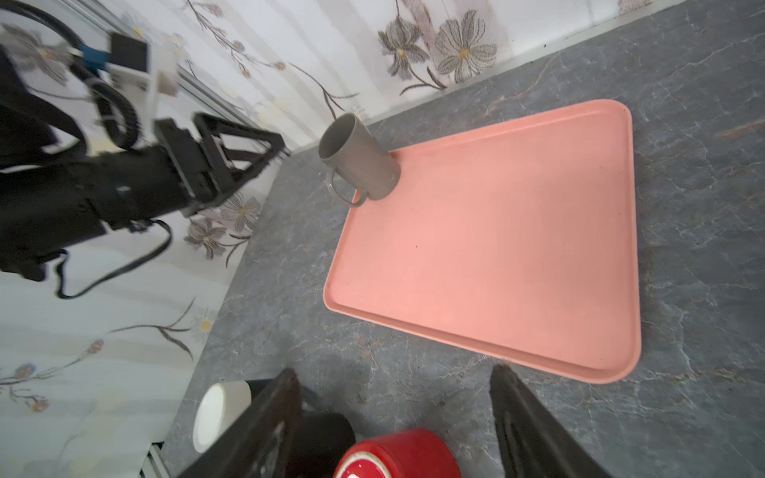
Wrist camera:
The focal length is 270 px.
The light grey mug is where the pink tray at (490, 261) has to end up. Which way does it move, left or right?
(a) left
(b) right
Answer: (a)
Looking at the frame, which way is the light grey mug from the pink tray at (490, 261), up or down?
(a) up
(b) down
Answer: (a)
